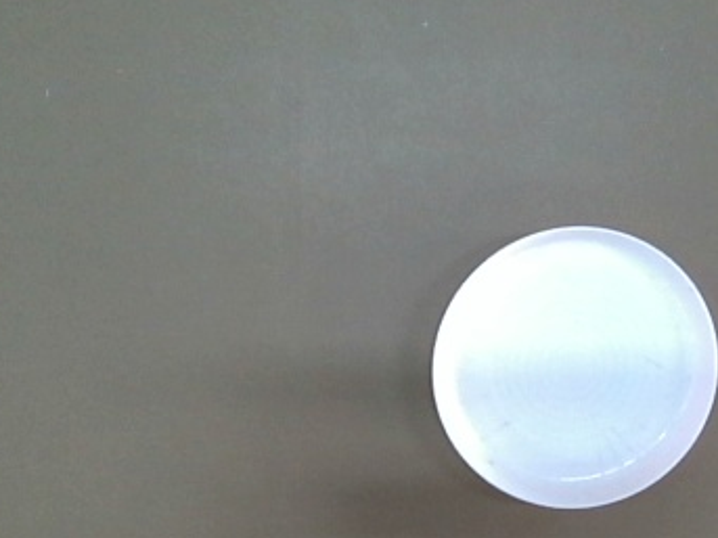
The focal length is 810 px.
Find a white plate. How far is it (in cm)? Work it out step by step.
Position in the image: (574, 350)
Edge pixels: (475, 468), (677, 266)
Size in pixels = sqrt((677 - 475)^2 + (468 - 266)^2) = 286 px
Actual size ≈ 18.4 cm
Distance from the camera = focal length * actual size / size in pixels = 810 * 18.4 / 286 = 52.1 cm
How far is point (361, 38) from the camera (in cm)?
49.8
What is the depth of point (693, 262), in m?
0.525
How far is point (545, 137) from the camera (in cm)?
51.0
